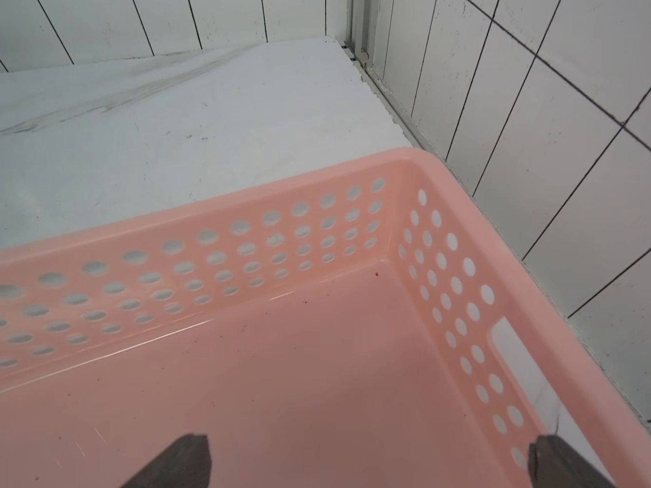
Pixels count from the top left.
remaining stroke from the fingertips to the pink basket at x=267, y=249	0.10 meters
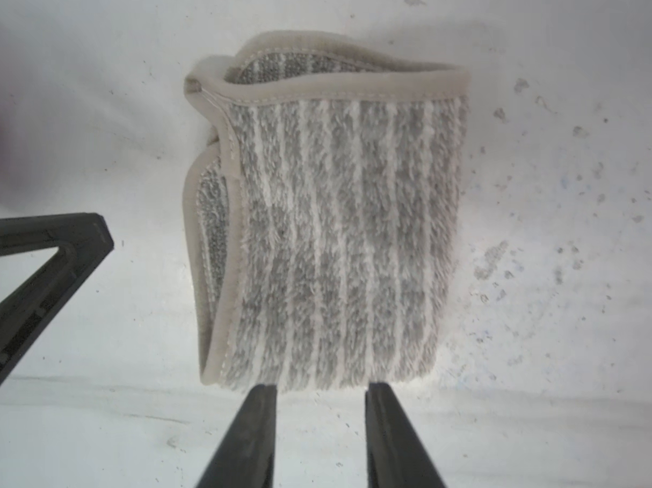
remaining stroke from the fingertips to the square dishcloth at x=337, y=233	0.08 meters
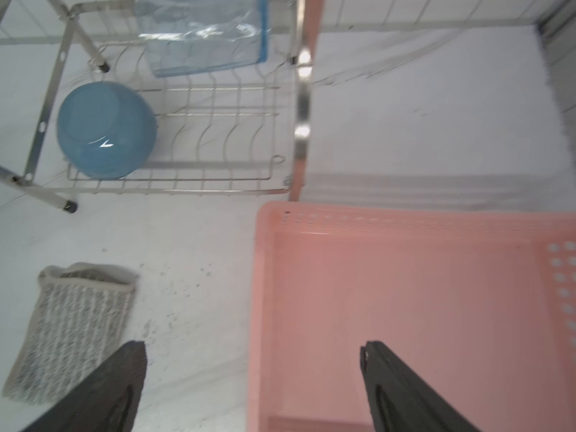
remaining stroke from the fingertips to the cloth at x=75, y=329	0.15 meters
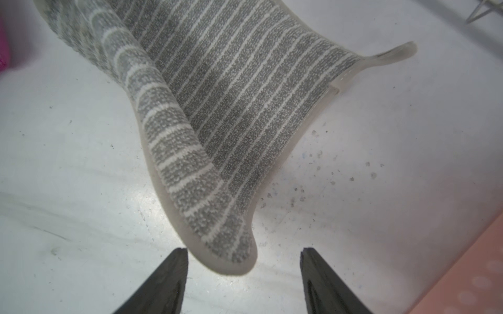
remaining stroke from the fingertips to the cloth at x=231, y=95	0.10 meters
